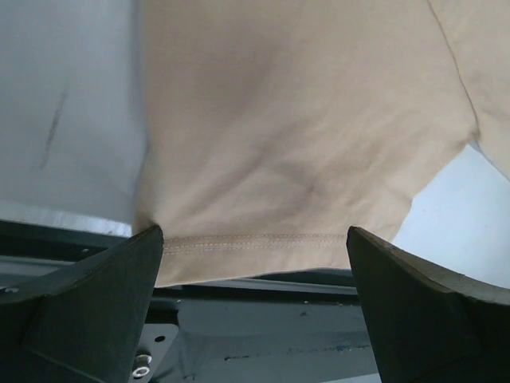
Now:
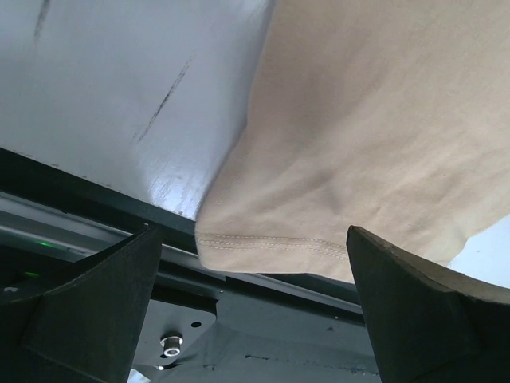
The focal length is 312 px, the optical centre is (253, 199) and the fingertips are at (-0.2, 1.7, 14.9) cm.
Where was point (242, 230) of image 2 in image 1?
[180, 233]
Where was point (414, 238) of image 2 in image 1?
[353, 209]
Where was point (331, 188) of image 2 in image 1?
[258, 178]
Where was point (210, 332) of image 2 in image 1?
[180, 343]
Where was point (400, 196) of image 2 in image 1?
[330, 172]
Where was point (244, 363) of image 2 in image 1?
[225, 366]
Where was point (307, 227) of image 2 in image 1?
[247, 222]
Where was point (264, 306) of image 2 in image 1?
[229, 306]
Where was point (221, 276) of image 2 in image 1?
[176, 286]
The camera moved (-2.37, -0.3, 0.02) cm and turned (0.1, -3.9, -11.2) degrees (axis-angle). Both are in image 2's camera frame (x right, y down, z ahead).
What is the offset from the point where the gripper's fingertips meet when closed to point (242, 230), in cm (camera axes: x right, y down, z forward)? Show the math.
In image 1: (180, 233)
Lens distortion: small
With the camera's turn undone = (180, 233) rotated by (-0.1, 3.9, 11.2) degrees = (197, 220)
Parallax in x = 197 - 242 = -45 px
Pixels from centre = 197 - 253 = -56 px
Depth = (focal length × move right - pixels from centre × move ahead) / parallax = (312 × (-2.37) - (-56) × 0.02) / (-45) = (-739.44 - (-1.12)) / (-45) = -738.32 / (-45) = 16.4 cm
Right of the camera = (x - centre x) × depth / focal length = (242 - 253) × 16.4 / 312 = -0.6 cm
Down from the camera = (y - centre y) × depth / focal length = (230 - 199) × 16.4 / 312 = 1.6 cm
From the fingertips = (right, down, depth) - fingertips = (-0.6, 1.6, 16.4) - (-0.2, 1.7, 14.9) = (-0.4, -0.1, 1.5) cm
Would closing now pinch that exact spot? maybe
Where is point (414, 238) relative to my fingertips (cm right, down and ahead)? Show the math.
In image 1: (353, 209)
Lens distortion: small
With the camera's turn undone = (353, 209) rotated by (-0.1, 3.9, 11.2) degrees = (373, 232)
Parallax in x = 373 - 414 = -41 px
Pixels from centre = 373 - 253 = 120 px
Depth = (focal length × move right - pixels from centre × move ahead) / parallax = (312 × (-2.37) - 120 × 0.02) / (-41) = (-739.44 - 2.4) / (-41) = -741.84 / (-41) = 18.1 cm
Right of the camera ≈ 9.5 cm
Down from the camera ≈ 2.3 cm
From the fingertips = (right, down, depth) - fingertips = (9.5, 2.3, 18.1) - (-0.2, 1.7, 14.9) = (9.7, 0.6, 3.2) cm
Would closing now pinch that exact spot? no
